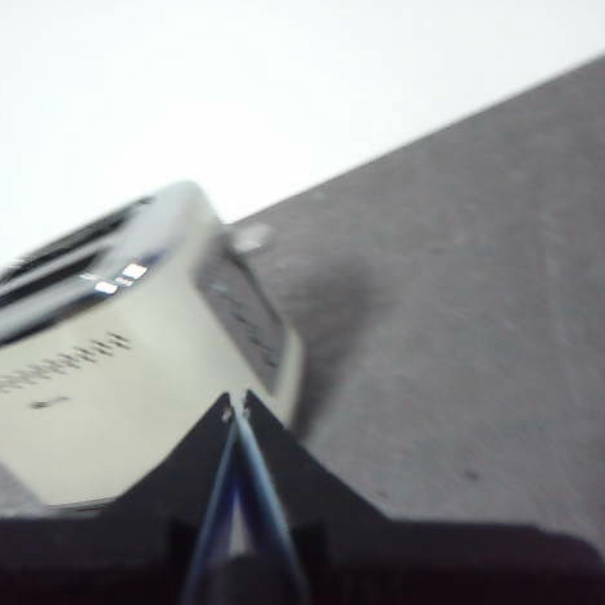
Question: State whether the small grey bump at pixel (x=253, y=235) appears left or right of the gripper.
Answer: right

Question: distance from fingertips to the toaster at pixel (x=93, y=385)? Use m.
Answer: ~0.269 m

Question: Would the small grey bump at pixel (x=253, y=235) remain out ahead of the end effector after it moves 0.1 m forward? Return a boolean.
Answer: true

